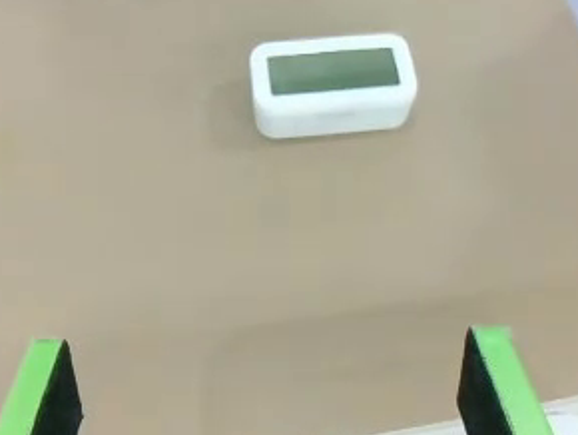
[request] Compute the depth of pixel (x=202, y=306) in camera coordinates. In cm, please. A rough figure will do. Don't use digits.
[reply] Fifty-five centimetres
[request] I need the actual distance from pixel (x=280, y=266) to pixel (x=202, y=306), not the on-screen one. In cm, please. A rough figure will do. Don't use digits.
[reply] Seven centimetres
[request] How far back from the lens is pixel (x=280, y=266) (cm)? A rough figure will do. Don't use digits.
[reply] Fifty-seven centimetres
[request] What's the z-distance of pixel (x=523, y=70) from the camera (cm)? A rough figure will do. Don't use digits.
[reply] Sixty-five centimetres
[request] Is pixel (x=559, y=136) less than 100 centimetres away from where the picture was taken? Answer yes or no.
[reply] Yes
